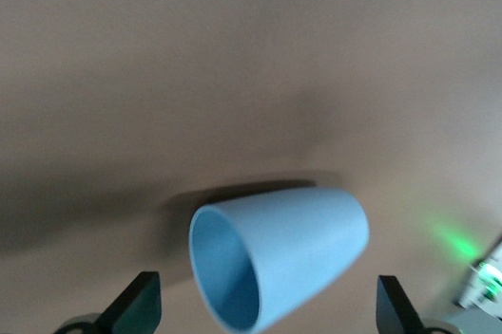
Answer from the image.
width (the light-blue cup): 6 centimetres
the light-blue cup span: 10 centimetres
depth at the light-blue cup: 17 centimetres
